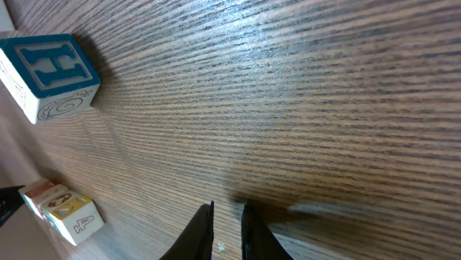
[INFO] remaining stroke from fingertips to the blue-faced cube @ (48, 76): 3.2 centimetres
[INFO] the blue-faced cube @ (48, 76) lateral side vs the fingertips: Left
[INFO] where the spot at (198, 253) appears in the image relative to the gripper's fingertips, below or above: Below
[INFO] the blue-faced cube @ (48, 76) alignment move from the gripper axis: Left: 8.1 centimetres / up: 4.9 centimetres
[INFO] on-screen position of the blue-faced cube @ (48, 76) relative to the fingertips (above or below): Above
